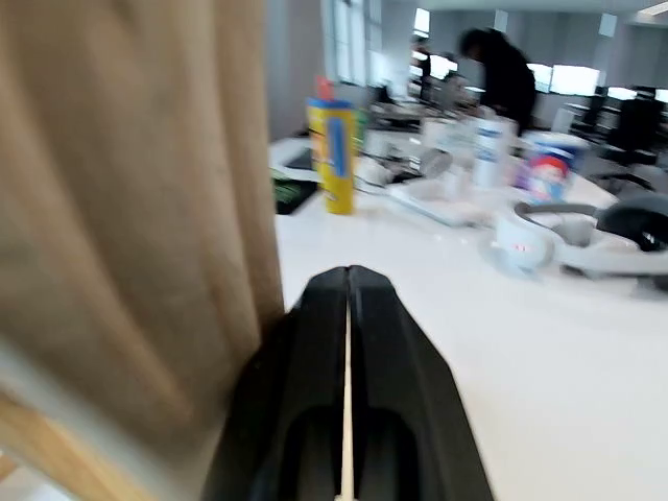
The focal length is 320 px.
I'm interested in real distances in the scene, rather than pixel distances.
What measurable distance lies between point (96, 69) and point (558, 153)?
815mm

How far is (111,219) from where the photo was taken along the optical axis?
0.177 feet

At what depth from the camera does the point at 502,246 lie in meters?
0.48

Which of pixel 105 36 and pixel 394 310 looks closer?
pixel 105 36

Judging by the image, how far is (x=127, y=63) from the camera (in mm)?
48

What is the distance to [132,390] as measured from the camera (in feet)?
0.20

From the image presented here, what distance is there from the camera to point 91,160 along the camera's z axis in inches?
1.96

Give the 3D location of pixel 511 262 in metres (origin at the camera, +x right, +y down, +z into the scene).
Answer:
(0.258, -0.003, 0.478)

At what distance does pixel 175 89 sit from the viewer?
2.10 inches

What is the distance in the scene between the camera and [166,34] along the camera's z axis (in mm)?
50

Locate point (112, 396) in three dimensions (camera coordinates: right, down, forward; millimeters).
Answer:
(-43, 25, 60)

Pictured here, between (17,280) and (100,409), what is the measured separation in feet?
0.09

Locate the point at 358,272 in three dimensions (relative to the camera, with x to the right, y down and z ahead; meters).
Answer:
(0.005, 0.002, 0.088)

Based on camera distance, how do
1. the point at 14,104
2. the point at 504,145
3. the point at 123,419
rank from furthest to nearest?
the point at 504,145 > the point at 123,419 > the point at 14,104

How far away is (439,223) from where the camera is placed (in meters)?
0.66

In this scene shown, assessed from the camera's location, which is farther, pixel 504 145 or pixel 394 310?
pixel 504 145

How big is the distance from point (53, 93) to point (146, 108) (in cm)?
1.2

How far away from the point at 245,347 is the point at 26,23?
63mm

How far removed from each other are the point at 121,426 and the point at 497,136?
37.91 inches

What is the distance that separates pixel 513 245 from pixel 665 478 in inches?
11.97

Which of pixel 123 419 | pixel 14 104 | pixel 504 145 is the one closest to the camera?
pixel 14 104

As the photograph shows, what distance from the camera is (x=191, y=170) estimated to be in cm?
5.9
